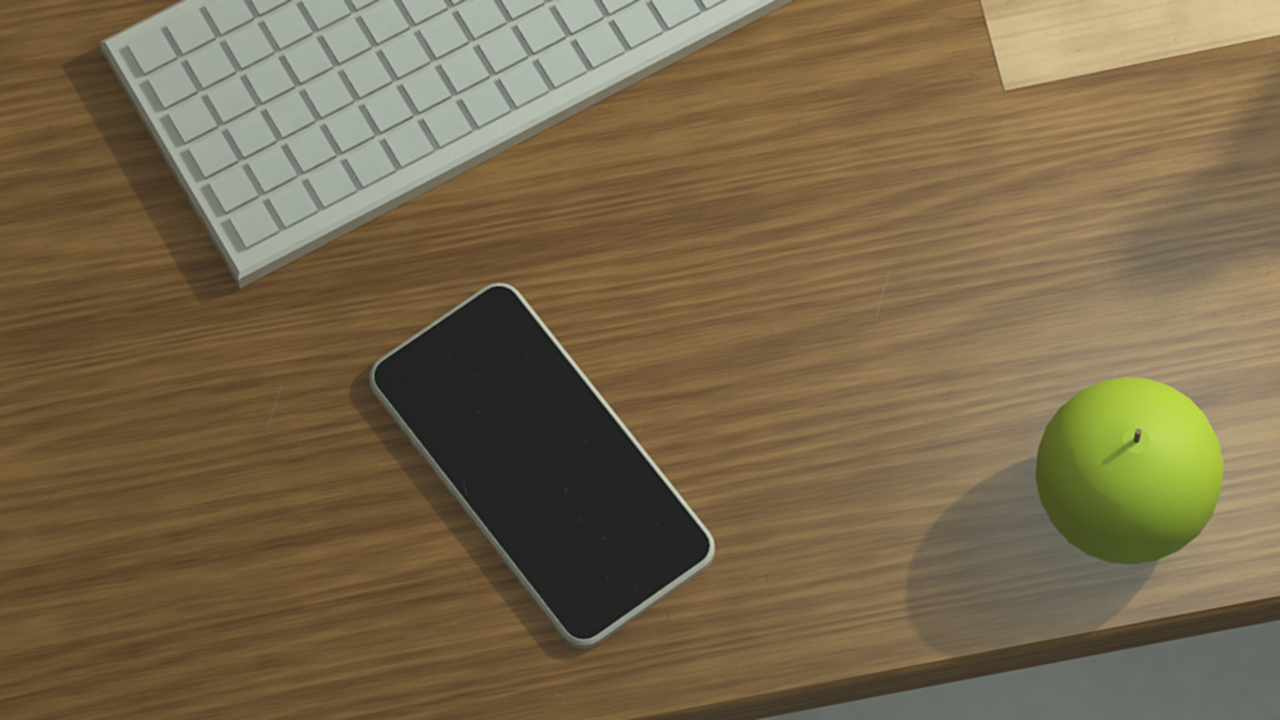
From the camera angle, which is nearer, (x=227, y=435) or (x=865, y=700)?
(x=227, y=435)

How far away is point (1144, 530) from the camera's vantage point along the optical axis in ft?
6.641

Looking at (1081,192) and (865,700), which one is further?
(865,700)

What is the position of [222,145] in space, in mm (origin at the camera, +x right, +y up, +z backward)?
(-181, 93, -2135)

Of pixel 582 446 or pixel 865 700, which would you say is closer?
pixel 582 446

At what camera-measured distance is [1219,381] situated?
2.107 meters

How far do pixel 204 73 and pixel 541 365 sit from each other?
0.200m

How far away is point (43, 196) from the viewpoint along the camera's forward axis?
7.039 ft

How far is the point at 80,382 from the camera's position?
211.3 centimetres

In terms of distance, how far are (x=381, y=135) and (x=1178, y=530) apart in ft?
1.277

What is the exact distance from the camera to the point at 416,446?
209.4 cm

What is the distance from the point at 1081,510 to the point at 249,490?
35.4cm

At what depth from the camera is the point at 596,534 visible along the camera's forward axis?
2076 millimetres

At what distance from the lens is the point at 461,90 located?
2144 millimetres

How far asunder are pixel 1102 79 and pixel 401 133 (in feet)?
1.011

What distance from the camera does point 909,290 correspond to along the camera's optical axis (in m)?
2.125

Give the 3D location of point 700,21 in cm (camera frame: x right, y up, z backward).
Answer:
(2.6, 14.8, -215.8)
